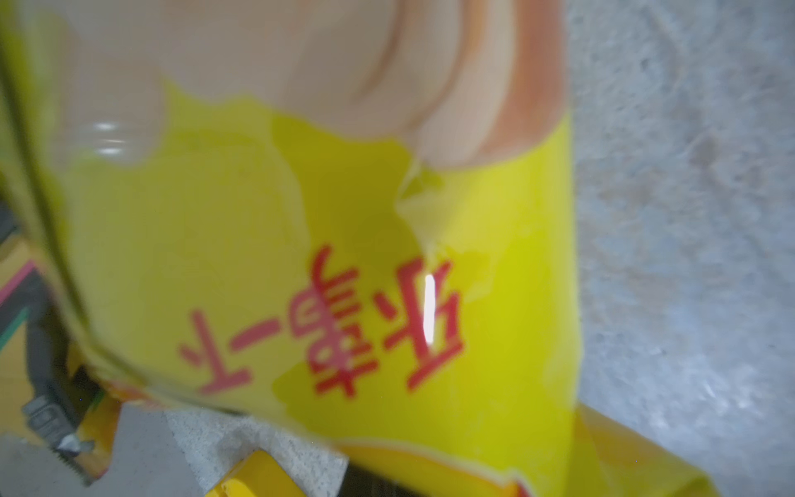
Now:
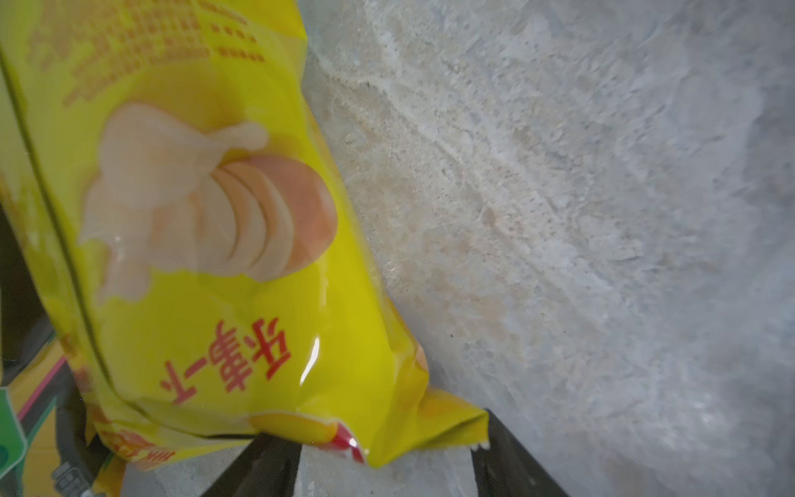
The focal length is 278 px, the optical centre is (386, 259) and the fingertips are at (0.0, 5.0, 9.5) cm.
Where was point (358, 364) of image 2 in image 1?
[543, 370]
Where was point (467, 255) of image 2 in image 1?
[643, 210]
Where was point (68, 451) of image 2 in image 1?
[44, 383]
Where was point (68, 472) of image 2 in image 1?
[43, 410]
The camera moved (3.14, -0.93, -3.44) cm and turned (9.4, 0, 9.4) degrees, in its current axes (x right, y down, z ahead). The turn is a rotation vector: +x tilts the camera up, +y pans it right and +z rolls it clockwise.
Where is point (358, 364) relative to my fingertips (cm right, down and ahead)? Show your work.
In image 1: (543, 370)
Lens distortion: small
Corrected for the turn = (543, 370) rotated by (-9.4, 0, -9.4) degrees = (576, 396)
Disparity in x = 576 − 358 = 218 px
Pixels from centre = 576 − 386 = 190 px
Depth = (focal length × move right − pixels from centre × move ahead) ÷ disparity = (278 × 3.14 − 190 × (-3.44)) ÷ 218 = (872.92 − (-653.6)) ÷ 218 = 1526.52 ÷ 218 = 7.0 cm
Right of the camera ≈ -0.7 cm
Down from the camera ≈ 2.5 cm
Offset = (right, down, depth) − fingertips = (-0.7, 2.5, 7.0) − (0.0, 5.0, 9.5) = (-0.7, -2.5, -2.5) cm
If I closed now, would that point be between the fingertips? no
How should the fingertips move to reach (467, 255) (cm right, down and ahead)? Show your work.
In image 1: (643, 210)
Lens distortion: small
Corrected for the turn = (643, 210) rotated by (-9.4, 0, -9.4) degrees = (629, 216)
Disparity in x = 629 − 467 = 162 px
Pixels from centre = 629 − 386 = 243 px
Depth = (focal length × move right − pixels from centre × move ahead) ÷ disparity = (278 × 3.14 − 243 × (-3.44)) ÷ 162 = (872.92 − (-835.92)) ÷ 162 = 1708.84 ÷ 162 = 10.5 cm
Right of the camera = (x − centre x) × depth ÷ focal length = (467 − 386) × 10.5 ÷ 278 = 3.1 cm
Down from the camera = (y − centre y) × depth ÷ focal length = (255 − 259) × 10.5 ÷ 278 = -0.2 cm
Offset = (right, down, depth) − fingertips = (3.1, -0.2, 10.5) − (0.0, 5.0, 9.5) = (3.1, -5.2, 1.0) cm
If I closed now, would that point be between the fingertips? no
